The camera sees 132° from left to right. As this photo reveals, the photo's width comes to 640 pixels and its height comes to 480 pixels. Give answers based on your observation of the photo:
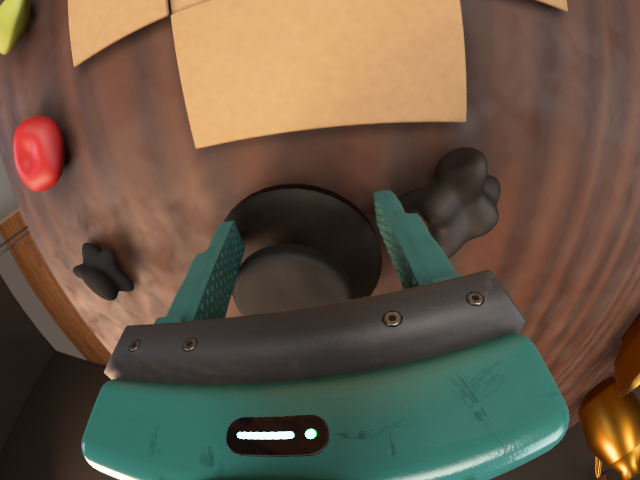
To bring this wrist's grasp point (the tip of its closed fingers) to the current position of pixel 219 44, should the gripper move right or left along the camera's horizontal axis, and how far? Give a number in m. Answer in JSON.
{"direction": "left", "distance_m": 0.042}

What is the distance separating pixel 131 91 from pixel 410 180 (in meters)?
0.176

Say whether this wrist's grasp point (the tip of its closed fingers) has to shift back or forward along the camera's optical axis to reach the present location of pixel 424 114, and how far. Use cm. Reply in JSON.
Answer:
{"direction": "back", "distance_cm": 2.8}

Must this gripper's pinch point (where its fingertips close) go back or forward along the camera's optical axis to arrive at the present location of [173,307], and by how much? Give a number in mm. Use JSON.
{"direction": "back", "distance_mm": 57}

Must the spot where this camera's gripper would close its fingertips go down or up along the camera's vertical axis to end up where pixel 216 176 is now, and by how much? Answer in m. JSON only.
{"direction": "up", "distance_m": 0.027}

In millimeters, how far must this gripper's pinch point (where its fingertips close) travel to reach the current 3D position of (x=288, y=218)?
10

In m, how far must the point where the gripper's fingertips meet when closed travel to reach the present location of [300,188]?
0.018

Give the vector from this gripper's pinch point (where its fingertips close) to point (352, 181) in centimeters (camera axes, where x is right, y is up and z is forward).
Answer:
(2.6, 2.2, 0.0)

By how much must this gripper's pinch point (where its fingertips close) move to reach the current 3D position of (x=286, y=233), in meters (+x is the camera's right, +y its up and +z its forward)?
(-0.011, -0.007, 0.006)

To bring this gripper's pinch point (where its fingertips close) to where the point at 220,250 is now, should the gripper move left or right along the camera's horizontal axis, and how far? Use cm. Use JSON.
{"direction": "left", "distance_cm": 3.9}

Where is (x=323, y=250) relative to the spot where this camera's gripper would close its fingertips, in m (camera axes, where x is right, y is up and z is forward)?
(0.010, -0.017, 0.011)

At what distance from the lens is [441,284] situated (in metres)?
0.064

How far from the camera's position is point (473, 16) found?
9.7 cm

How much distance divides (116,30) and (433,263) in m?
0.200

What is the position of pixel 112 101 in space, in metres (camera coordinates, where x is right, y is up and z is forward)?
(-0.130, 0.087, 0.124)

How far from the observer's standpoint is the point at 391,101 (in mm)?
122

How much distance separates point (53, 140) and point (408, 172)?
241 mm

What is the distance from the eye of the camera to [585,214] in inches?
6.01

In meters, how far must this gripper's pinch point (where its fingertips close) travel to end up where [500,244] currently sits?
0.140

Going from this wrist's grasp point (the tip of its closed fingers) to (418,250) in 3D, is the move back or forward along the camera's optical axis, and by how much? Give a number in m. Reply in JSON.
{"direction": "back", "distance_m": 0.057}
